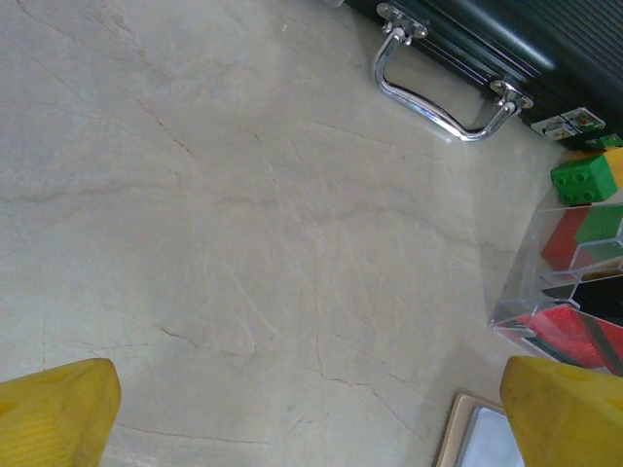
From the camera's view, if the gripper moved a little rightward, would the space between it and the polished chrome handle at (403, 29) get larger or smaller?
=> Smaller
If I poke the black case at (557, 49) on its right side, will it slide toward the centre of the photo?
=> Yes
